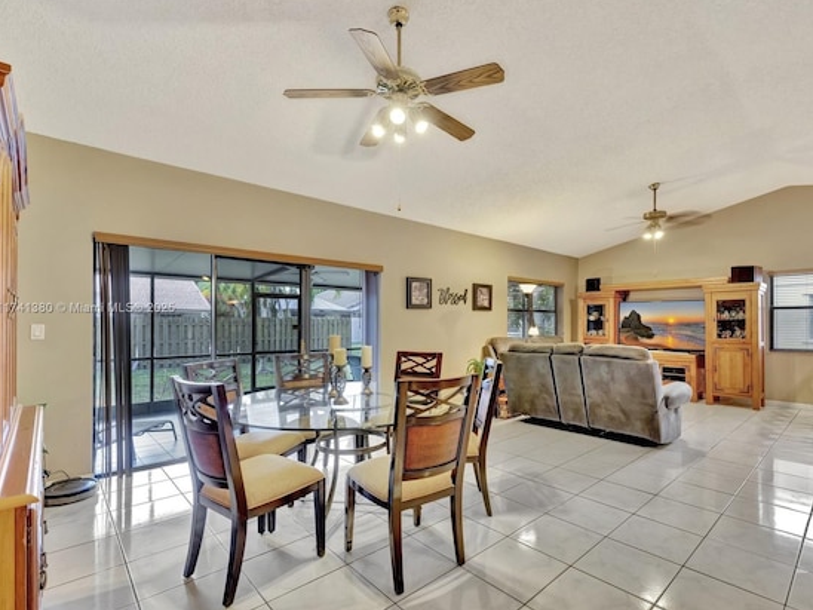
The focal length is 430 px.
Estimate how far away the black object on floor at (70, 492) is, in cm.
306.8
